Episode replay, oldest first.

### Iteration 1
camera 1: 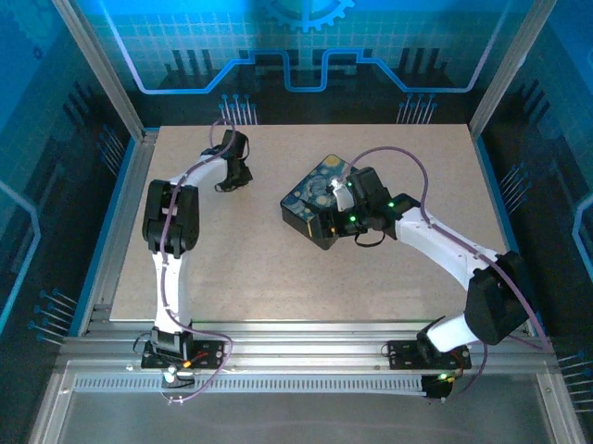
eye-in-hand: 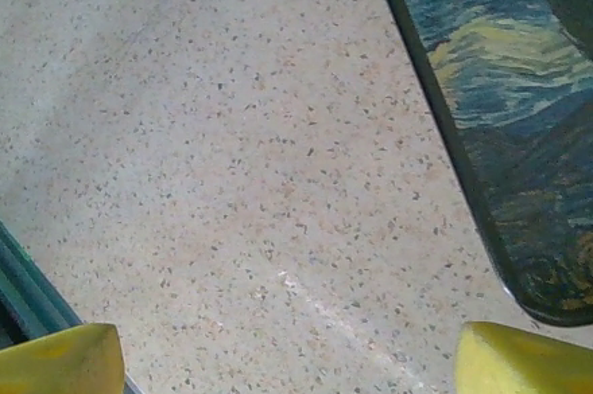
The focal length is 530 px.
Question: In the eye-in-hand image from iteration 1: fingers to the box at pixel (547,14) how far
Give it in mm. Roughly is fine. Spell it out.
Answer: One hundred three millimetres.


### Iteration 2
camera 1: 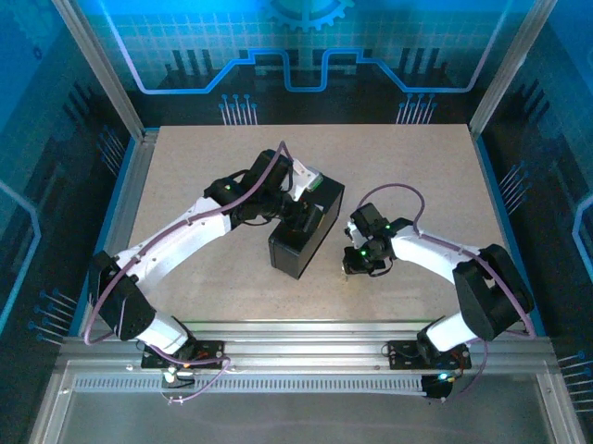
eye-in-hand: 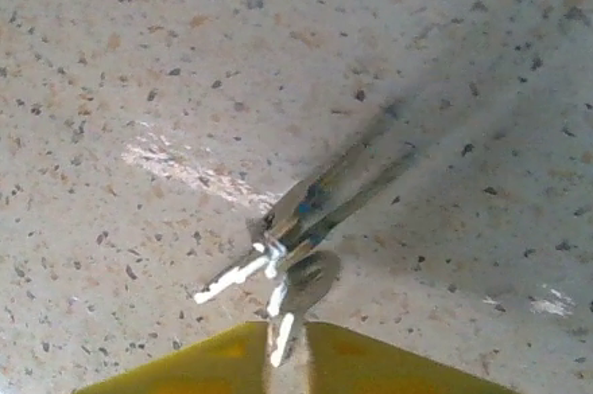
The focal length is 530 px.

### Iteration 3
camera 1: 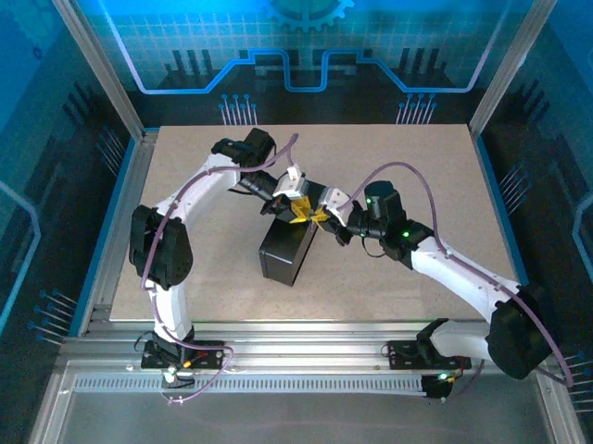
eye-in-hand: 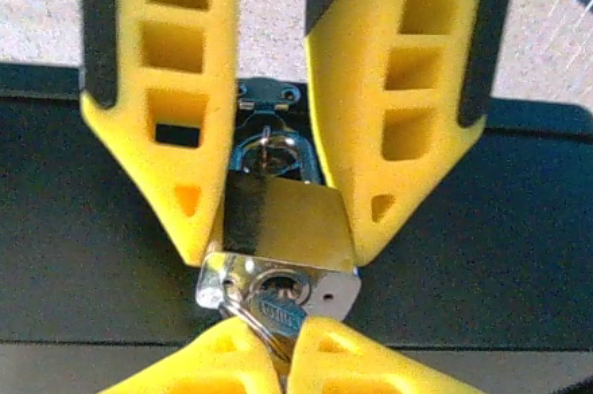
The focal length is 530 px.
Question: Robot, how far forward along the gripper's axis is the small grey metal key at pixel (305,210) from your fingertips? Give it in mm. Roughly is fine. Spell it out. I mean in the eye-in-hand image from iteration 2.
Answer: Twenty-six millimetres.

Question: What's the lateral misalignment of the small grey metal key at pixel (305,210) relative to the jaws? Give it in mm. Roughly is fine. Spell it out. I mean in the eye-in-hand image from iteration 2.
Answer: Right four millimetres.

